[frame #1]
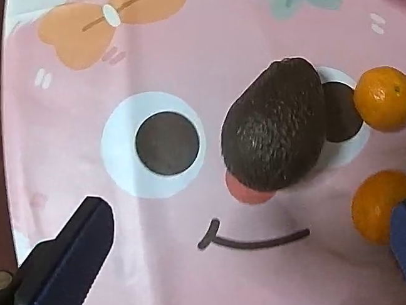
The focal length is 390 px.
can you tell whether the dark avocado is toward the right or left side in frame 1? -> right
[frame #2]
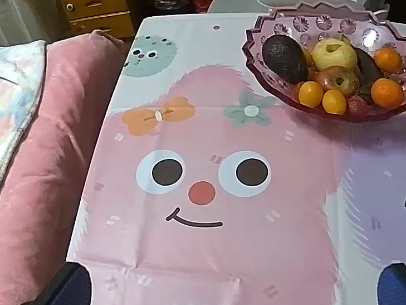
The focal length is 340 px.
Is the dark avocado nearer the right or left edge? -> right
